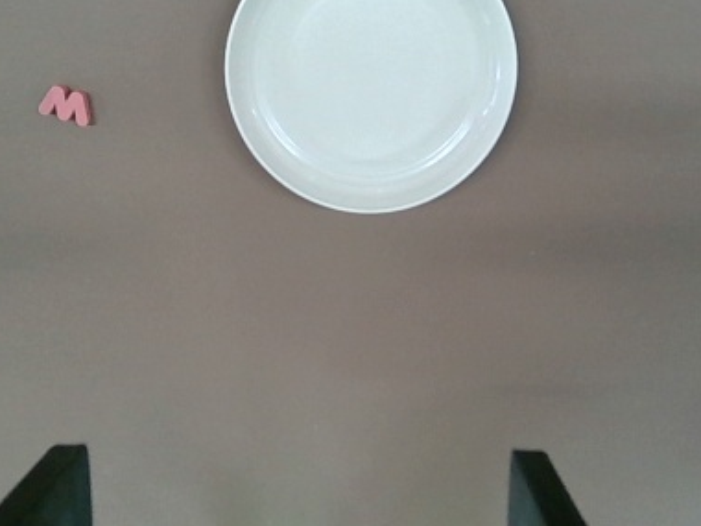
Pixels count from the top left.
The nearer to the camera, of the point at (x=262, y=438) and the point at (x=150, y=220), is the point at (x=150, y=220).
The photo places the point at (x=510, y=146) at a depth of 52.1 cm.
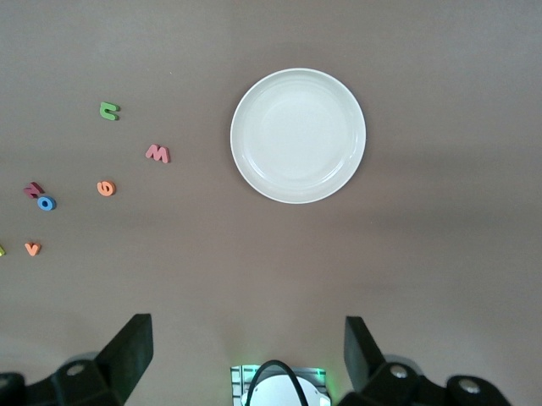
The nearer to the camera, of the point at (x=369, y=255) and the point at (x=411, y=95), is the point at (x=411, y=95).
The photo places the point at (x=149, y=216) at a depth of 56.4 cm.
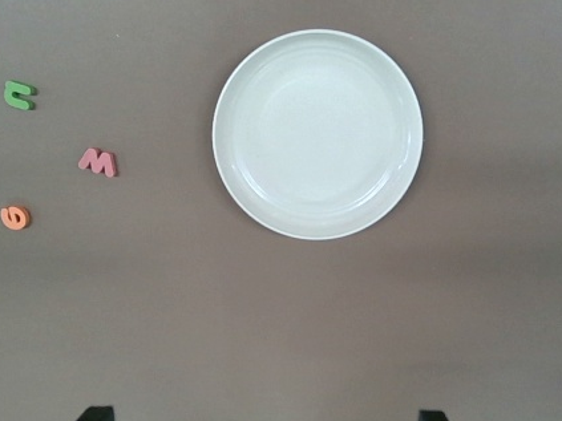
The photo places the point at (x=173, y=197) at a depth of 53.9 cm.
